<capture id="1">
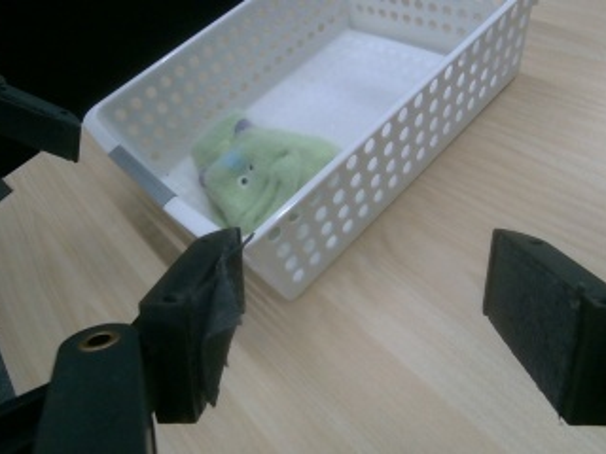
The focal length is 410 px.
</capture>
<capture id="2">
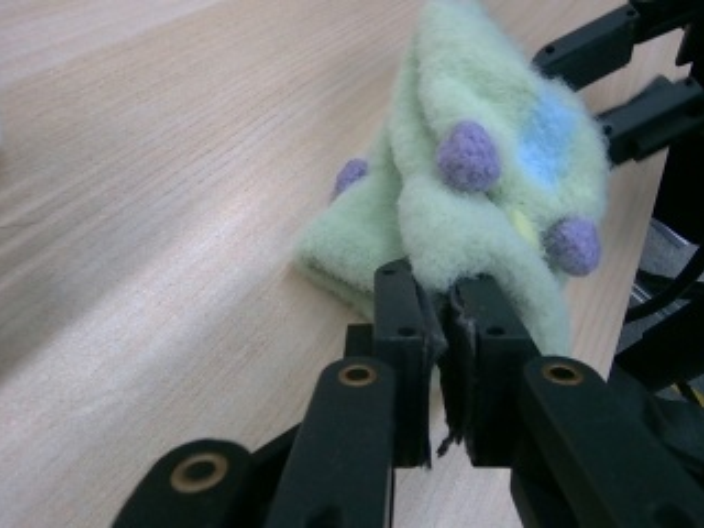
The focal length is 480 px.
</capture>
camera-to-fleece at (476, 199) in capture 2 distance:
9.5 centimeters
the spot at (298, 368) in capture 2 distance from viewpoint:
12.3 centimeters
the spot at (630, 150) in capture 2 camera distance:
14.5 centimeters
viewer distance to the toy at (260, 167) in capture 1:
27.7 centimeters
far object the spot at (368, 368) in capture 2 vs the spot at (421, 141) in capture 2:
The spot at (421, 141) in capture 2
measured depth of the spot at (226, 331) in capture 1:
8.0 centimeters
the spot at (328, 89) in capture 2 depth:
17.5 centimeters
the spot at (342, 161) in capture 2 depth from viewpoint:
16.1 centimeters
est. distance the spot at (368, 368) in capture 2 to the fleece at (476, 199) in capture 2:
4.6 centimeters
